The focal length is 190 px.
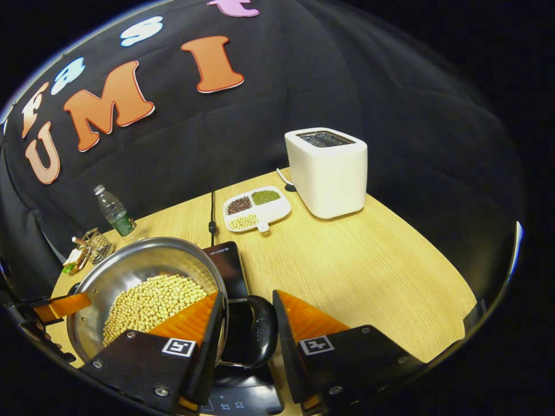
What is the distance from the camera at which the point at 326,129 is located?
1.383 ft

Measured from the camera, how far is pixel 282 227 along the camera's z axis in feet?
1.286

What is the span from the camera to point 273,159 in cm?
72.1

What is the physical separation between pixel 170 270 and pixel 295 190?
0.378 metres

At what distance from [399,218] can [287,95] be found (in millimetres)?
597

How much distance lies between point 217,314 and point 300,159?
33.5 centimetres

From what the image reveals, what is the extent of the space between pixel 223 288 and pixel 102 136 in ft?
2.399

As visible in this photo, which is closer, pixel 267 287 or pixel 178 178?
pixel 267 287

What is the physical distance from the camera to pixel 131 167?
514mm

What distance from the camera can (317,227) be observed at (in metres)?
0.373

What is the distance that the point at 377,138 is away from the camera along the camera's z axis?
0.674m

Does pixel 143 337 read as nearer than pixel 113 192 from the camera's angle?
Yes

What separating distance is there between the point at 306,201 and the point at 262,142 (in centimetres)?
38.5

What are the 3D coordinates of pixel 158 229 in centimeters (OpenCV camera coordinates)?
(-35.8, 7.3, 47.7)

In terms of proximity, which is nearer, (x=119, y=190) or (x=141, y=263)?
(x=141, y=263)

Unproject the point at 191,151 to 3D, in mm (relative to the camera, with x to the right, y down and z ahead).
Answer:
(-300, -235, 587)

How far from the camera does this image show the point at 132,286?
20.2 centimetres

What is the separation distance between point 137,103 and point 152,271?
0.615 metres

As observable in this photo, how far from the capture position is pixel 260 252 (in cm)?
34.2

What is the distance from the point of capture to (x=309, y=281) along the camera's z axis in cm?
27.0

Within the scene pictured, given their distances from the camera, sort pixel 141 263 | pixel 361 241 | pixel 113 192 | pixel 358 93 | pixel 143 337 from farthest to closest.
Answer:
pixel 358 93
pixel 113 192
pixel 361 241
pixel 141 263
pixel 143 337

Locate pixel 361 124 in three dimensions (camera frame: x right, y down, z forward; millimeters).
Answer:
(413, -440, 730)

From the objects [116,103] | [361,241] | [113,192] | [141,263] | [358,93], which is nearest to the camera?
[141,263]
